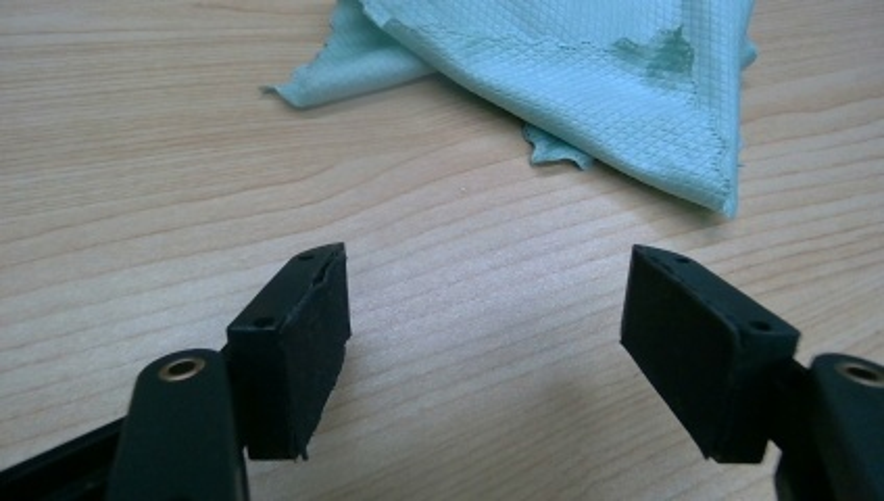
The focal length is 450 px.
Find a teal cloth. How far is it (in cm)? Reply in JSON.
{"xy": [611, 69], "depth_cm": 16.9}
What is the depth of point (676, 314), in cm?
7.9
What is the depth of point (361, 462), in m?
0.099
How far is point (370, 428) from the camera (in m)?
0.103
